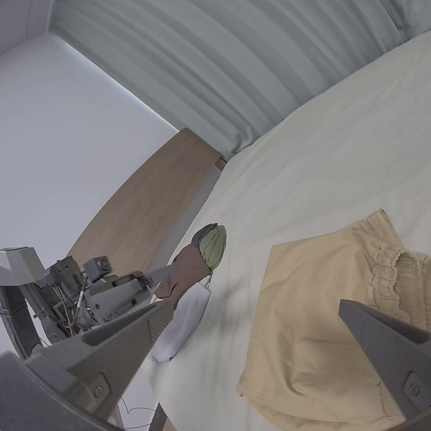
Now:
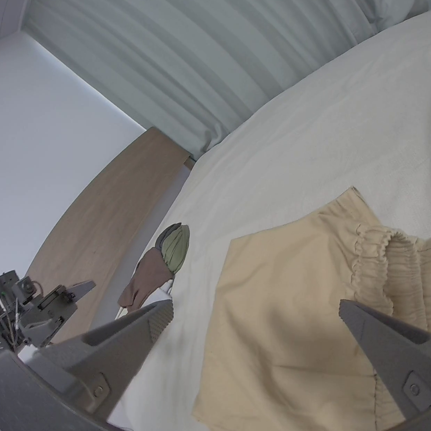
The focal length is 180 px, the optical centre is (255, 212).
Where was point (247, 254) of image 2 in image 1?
[289, 258]
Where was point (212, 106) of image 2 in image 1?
[243, 109]
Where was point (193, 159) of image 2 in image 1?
[224, 160]
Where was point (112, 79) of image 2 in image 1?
[146, 81]
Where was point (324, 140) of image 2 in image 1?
[357, 157]
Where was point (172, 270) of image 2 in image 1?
[210, 267]
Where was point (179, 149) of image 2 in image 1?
[210, 150]
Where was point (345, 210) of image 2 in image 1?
[374, 228]
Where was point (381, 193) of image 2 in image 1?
[404, 215]
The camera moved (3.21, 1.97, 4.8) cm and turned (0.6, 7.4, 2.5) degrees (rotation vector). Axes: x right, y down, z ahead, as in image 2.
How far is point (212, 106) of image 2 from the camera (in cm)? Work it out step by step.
Match in image 1: (243, 109)
Lens distortion: too large to triangulate
Depth by eye ~ 109.6 cm
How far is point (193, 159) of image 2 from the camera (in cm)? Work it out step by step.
Match in image 1: (224, 160)
Lens distortion: small
With the camera's turn undone = (224, 160) rotated by (-0.6, -7.4, -2.5) degrees = (197, 162)
Disparity in x = 197 - 193 = 4 px, too small to triangulate
Depth by eye ~ 140.7 cm
